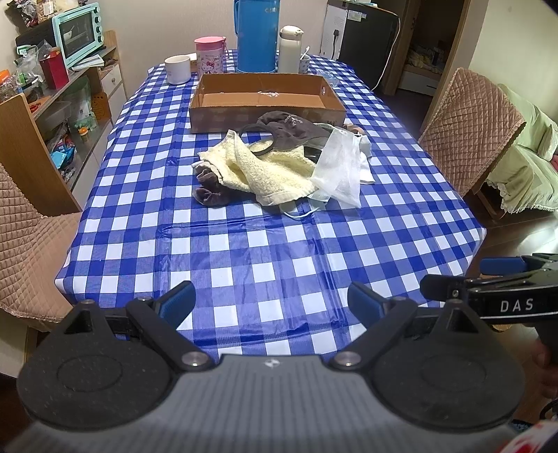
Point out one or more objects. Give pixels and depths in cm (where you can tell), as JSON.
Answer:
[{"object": "cardboard box", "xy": [266, 101]}, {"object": "table", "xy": [264, 251], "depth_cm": 36.3}]

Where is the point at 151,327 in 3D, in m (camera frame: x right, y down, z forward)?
(-0.038, 0.034, 0.072)

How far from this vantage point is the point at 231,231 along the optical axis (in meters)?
0.379

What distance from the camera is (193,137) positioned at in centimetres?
52.0

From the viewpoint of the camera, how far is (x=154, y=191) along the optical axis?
418 millimetres

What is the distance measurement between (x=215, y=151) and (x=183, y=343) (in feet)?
1.497

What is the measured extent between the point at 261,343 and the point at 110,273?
233 millimetres

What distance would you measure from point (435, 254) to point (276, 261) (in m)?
0.276

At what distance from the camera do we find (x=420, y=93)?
2922 mm

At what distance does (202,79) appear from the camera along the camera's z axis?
603 mm

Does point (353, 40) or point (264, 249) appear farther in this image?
point (353, 40)

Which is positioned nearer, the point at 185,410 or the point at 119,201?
the point at 185,410

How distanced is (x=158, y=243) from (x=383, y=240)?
0.347 metres

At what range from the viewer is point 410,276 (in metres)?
0.352

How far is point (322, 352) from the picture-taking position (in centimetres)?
27.8

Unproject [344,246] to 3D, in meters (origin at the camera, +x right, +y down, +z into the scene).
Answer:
(0.108, 0.039, 0.377)

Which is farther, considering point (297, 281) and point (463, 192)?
point (463, 192)

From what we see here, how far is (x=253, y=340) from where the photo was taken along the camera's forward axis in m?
0.284
